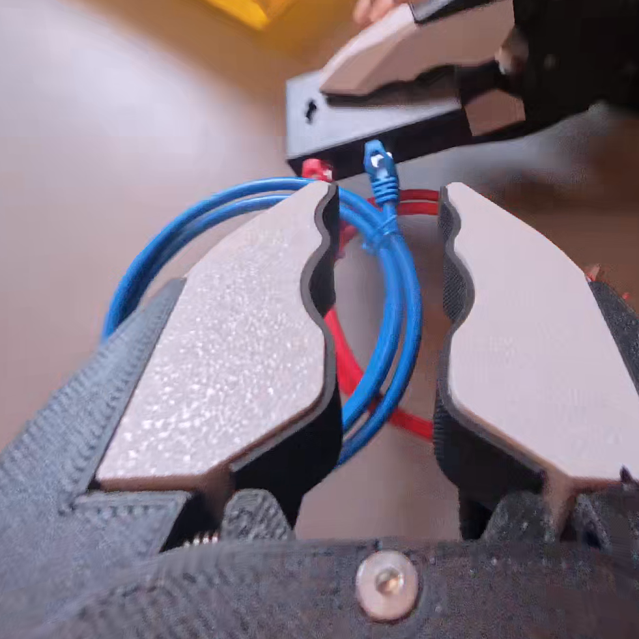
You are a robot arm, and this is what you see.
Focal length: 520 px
- greater camera distance (the spot at pixel (548, 417), the spot at pixel (210, 36)): the spot at pixel (210, 36)
- closer one (the spot at pixel (531, 24), the spot at pixel (219, 504)): the spot at pixel (219, 504)
- the spot at pixel (39, 15) z-depth: 13.5 inches
- z offset the spot at pixel (378, 42) from the spot at pixel (311, 248): 4.0 inches
